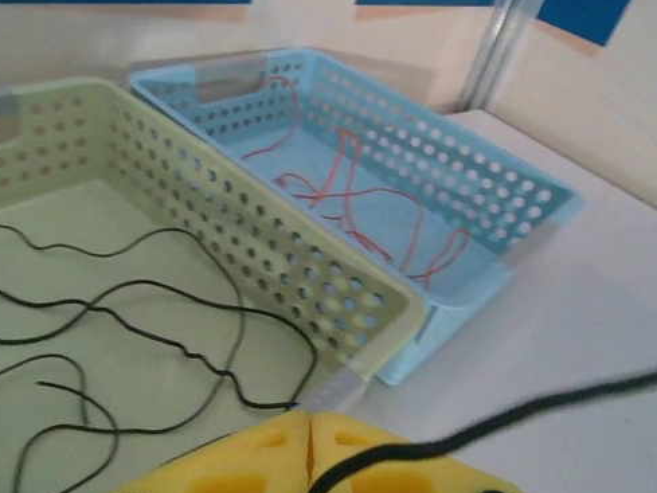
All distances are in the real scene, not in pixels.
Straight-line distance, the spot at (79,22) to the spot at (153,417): 11 inches.
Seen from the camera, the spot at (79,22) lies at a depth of 14 inches.
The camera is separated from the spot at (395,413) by 12 inches.
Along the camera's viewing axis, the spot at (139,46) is 16 inches out.
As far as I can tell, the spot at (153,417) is 10 inches from the camera.
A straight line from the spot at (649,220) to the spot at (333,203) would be 14 inches long.
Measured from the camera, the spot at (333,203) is 18 inches away.
